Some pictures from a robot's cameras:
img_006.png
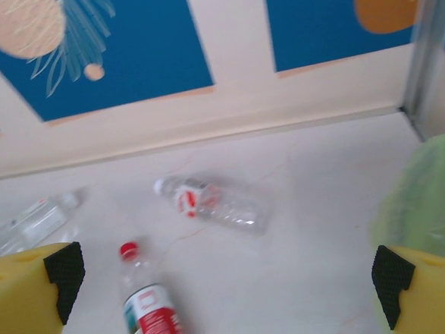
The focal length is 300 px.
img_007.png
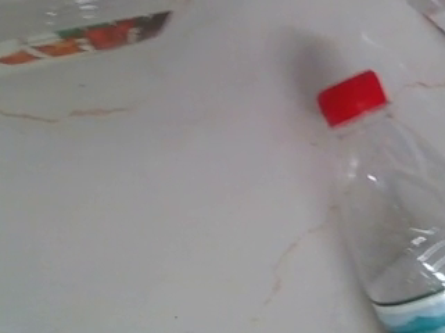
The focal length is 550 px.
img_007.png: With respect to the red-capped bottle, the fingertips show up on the left side of the frame.
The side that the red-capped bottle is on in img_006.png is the left.
